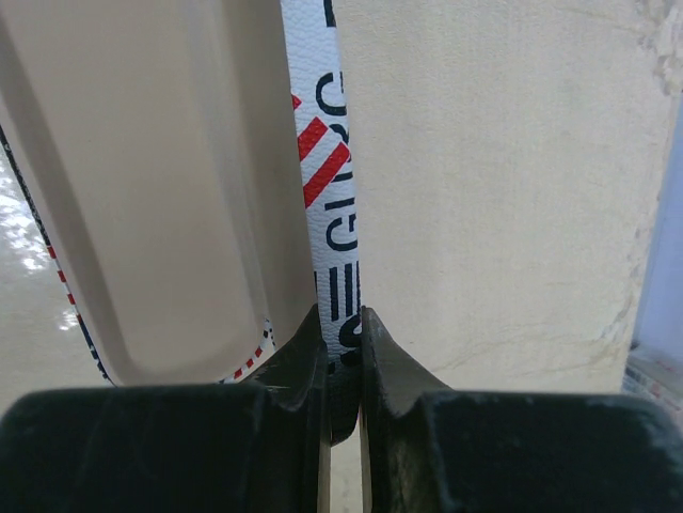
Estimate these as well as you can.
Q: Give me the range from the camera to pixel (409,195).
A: 223 mm
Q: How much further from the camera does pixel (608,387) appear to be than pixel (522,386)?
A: 55 mm
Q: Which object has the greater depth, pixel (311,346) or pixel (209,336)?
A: pixel (209,336)
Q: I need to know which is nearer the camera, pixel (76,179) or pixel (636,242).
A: pixel (76,179)
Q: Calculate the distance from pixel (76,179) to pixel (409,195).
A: 151 mm
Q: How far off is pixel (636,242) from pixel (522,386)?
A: 141 mm
